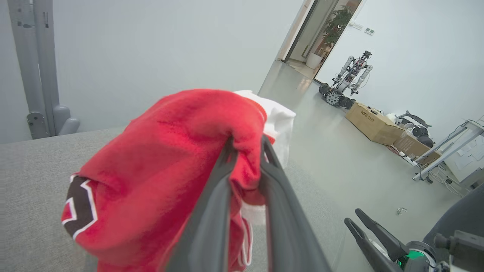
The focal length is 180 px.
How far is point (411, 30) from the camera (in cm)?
240.2
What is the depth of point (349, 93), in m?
2.808
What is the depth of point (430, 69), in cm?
234.9
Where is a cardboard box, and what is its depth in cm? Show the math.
Location: (379, 129)
Opposite edges: (365, 135), (381, 114)
Size in pixels = √((381 − 365)² + (135 − 114)²) = 26 px
Physical size ≈ 29.5 cm
Distance from the camera = focal length × physical size ÷ size in pixels = 180 × 29.5 ÷ 26 = 204.2 cm
